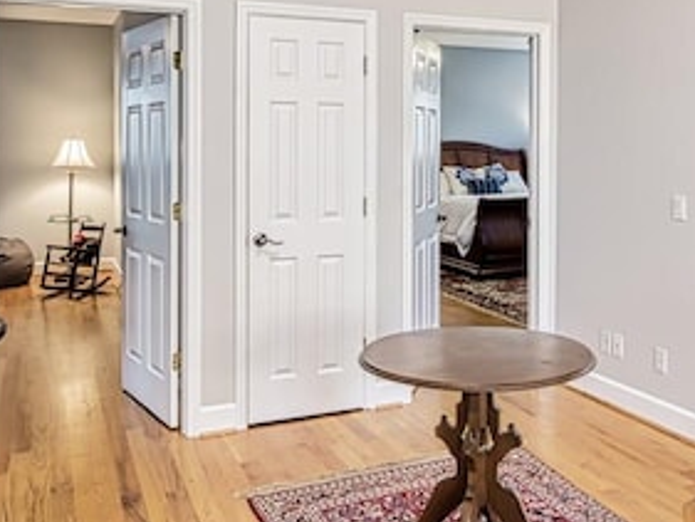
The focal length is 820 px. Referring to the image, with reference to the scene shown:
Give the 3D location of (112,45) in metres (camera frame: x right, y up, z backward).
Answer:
(-2.35, 2.19, -8.44)

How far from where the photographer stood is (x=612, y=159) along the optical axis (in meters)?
4.08

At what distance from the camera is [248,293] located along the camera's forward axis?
4017 mm

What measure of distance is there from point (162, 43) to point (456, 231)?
4489 mm

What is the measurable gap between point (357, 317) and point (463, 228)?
3814 millimetres

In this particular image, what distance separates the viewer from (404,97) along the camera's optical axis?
418 centimetres

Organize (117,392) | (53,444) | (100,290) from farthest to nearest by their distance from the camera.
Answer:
(100,290) > (117,392) > (53,444)

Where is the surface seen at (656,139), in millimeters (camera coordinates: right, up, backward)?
(1490, 581, -3767)

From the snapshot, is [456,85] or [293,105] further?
[456,85]

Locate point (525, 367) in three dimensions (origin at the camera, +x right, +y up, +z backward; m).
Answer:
(0.55, -0.32, -2.49)

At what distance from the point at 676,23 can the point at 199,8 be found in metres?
2.21

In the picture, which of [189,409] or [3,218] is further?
[3,218]

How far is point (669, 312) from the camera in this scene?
12.4 feet

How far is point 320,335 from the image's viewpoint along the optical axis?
4179 mm

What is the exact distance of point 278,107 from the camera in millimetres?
3956

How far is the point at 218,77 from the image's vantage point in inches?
151

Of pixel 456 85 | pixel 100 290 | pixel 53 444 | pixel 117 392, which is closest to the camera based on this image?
pixel 53 444

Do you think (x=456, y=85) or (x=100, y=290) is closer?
(x=100, y=290)

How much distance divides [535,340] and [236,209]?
1.71 meters

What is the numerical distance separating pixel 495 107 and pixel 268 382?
6717 mm

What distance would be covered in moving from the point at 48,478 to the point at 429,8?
277cm

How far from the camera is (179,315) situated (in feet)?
13.1

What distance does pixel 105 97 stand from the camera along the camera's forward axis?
8468 mm
